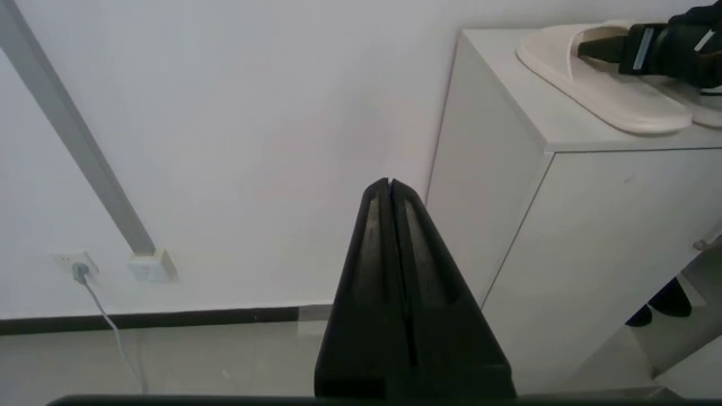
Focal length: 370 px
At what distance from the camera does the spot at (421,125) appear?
543 mm
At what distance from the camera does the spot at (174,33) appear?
432 mm
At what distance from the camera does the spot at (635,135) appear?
278 mm
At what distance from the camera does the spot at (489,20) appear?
459 mm
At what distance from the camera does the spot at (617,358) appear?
740 mm
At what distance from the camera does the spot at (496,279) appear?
386 mm
